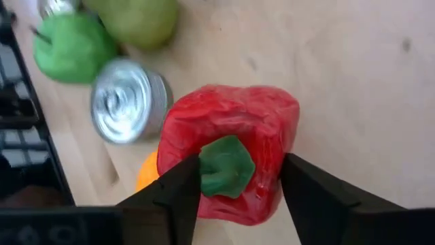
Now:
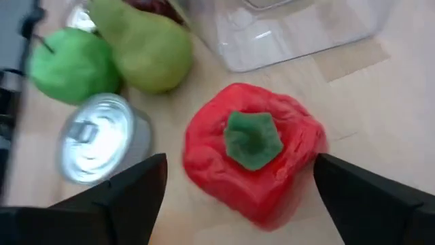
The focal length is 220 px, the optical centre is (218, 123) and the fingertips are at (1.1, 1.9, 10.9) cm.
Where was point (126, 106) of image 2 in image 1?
[135, 66]
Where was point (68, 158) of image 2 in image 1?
[104, 128]
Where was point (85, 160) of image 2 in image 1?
[118, 124]
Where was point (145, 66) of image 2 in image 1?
[138, 22]
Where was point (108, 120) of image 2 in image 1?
[125, 84]
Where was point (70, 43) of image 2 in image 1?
[61, 28]
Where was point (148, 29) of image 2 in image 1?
out of view
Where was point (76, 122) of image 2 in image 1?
[98, 95]
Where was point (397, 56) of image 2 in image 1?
out of view
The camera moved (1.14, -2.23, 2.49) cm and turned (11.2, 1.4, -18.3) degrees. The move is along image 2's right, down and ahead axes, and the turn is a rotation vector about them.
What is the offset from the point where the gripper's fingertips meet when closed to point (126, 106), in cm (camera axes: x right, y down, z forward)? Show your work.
Same point in image 1: (135, 66)
Lens distortion: small
Corrected for the turn = (135, 66) rotated by (-11.2, -1.4, 18.3) degrees = (147, 86)
Disparity in x = 147 - 126 = 21 px
Pixels from centre = 147 - 218 = -71 px
Depth = (focal length * move right - pixels from centre * move ahead) / disparity = (220 * 1.14 - (-71) * 2.49) / 21 = (250.8 - (-176.79)) / 21 = 427.59 / 21 = 20.4 cm
Right of the camera = (x - centre x) * depth / focal length = (126 - 218) * 20.4 / 220 = -8.5 cm
Down from the camera = (y - centre y) * depth / focal length = (106 - 123) * 20.4 / 220 = -1.6 cm
From the fingertips = (right, down, depth) - fingertips = (-8.5, -1.6, 20.4) - (1.1, 1.9, 10.9) = (-9.6, -3.5, 9.5) cm
Would closing now pinch that exact spot? no
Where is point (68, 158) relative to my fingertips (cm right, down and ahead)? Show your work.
Same point in image 1: (104, 128)
Lens distortion: small
Corrected for the turn = (104, 128) rotated by (-11.2, -1.4, 18.3) degrees = (94, 133)
Disparity in x = 94 - 68 = 26 px
Pixels from centre = 94 - 218 = -124 px
Depth = (focal length * move right - pixels from centre * move ahead) / disparity = (220 * 1.14 - (-124) * 2.49) / 26 = (250.8 - (-308.76)) / 26 = 559.56 / 26 = 21.5 cm
Right of the camera: about -14.8 cm
Down from the camera: about 3.5 cm
From the fingertips = (right, down, depth) - fingertips = (-14.8, 3.5, 21.5) - (1.1, 1.9, 10.9) = (-15.9, 1.6, 10.6) cm
Would closing now pinch that exact spot? no
